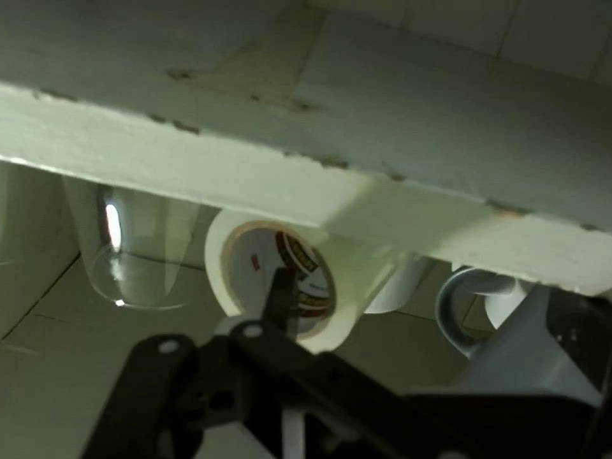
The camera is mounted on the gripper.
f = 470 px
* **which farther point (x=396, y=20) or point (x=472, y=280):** point (x=396, y=20)
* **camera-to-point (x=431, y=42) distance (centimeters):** 37
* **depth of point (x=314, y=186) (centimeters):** 12
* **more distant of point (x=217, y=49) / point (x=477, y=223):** point (x=217, y=49)
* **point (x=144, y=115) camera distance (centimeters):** 11
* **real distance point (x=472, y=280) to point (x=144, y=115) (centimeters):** 20
